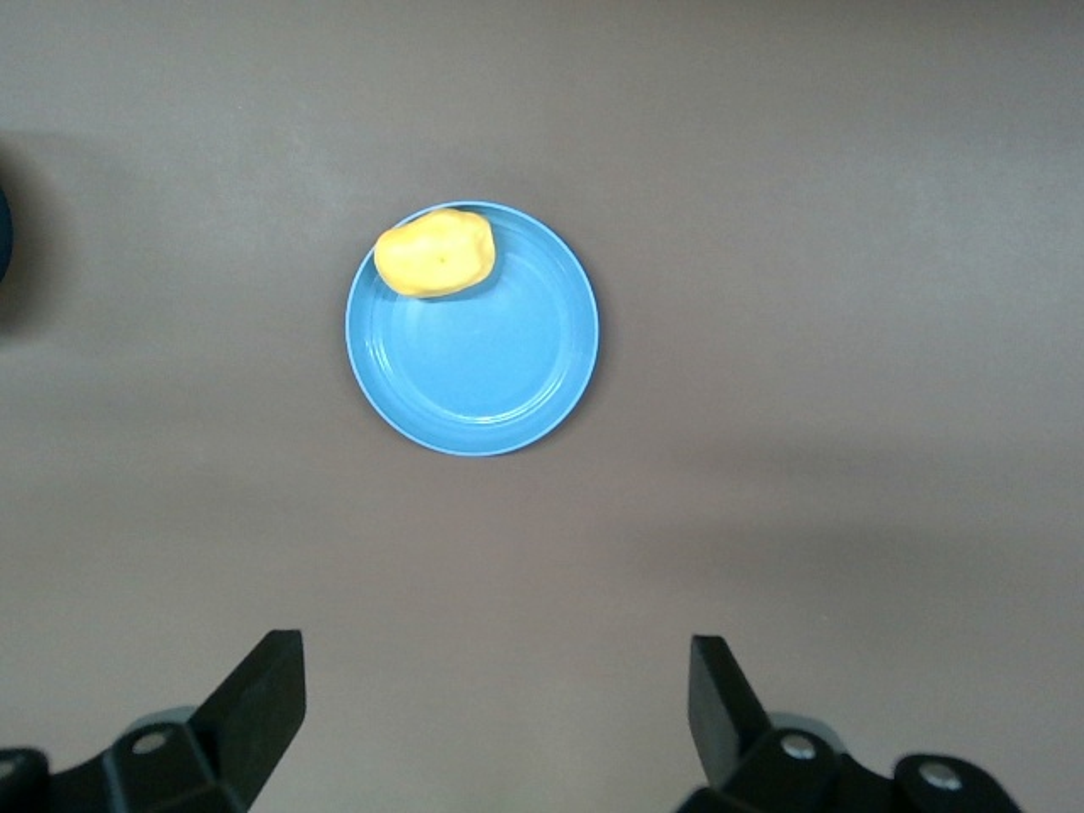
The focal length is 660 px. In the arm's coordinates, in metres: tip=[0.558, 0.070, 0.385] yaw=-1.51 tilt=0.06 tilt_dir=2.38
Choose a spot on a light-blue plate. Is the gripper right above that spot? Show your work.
Light-blue plate: at (476, 371)
Spot straight below the gripper: (549, 410)
Gap right in the picture ≈ -0.059 m
Gap up in the picture ≈ 0.032 m
Picture right, in the arm's axes = (cos(yaw), sin(yaw)) = (cos(-1.51), sin(-1.51)) = (0.061, -0.998)
Picture up, in the arm's axes = (-sin(yaw), cos(yaw)) = (0.998, 0.061)
Move = gap right × picture right + gap up × picture up = -0.059 × (0.061, -0.998) + 0.032 × (0.998, 0.061) = (0.028, 0.061) m
Target = tip + move = (0.558, 0.070) + (0.028, 0.061) = (0.586, 0.131) m
Length of the move = √(0.028² + 0.061²) = 0.067 m
Lined up (within 0.02 m)? 0.067 ≥ 0.02, so no
